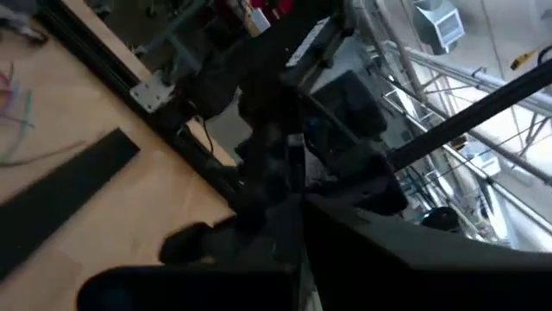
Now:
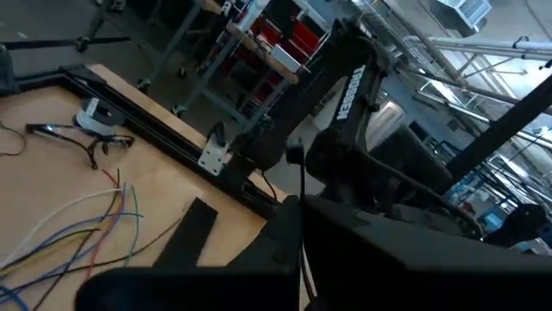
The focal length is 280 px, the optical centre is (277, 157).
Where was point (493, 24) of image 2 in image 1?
[462, 51]
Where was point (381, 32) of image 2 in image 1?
[364, 29]
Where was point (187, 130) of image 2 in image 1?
[128, 57]
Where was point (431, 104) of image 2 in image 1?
[391, 111]
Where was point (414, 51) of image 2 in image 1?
[389, 56]
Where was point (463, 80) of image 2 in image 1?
[424, 95]
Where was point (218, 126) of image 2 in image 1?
[167, 64]
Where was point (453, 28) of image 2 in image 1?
[427, 44]
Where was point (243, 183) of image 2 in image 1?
[180, 129]
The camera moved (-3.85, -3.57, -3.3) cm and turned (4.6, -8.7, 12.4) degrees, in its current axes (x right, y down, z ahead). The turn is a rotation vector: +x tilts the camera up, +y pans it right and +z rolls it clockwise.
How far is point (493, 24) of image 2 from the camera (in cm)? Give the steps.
In image 1: (462, 51)
Lens distortion: small
Corrected for the turn = (462, 51) rotated by (-4.6, 8.7, -12.4) degrees = (494, 21)
Disparity in y = 21 - 24 = -3 px, too small to triangulate
Depth ~ 338.8 cm
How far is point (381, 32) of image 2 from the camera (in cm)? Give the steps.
In image 1: (364, 29)
Lens distortion: small
Corrected for the turn = (364, 29) rotated by (-4.6, 8.7, -12.4) degrees = (380, 29)
Disparity in y = 29 - 32 = -3 px, too small to triangulate
Depth ~ 459.3 cm
